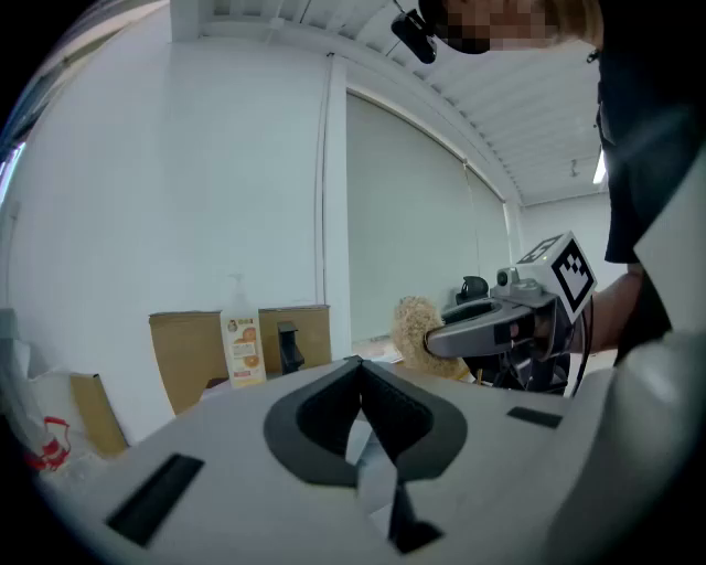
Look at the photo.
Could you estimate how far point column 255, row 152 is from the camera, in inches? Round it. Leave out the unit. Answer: 20
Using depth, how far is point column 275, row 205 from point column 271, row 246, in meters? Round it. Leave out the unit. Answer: 0.16
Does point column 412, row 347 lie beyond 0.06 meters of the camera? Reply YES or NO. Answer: YES
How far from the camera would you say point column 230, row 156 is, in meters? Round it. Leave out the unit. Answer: 0.46
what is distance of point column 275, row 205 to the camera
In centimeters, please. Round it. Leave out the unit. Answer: 54
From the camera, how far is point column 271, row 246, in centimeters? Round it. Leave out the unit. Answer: 54
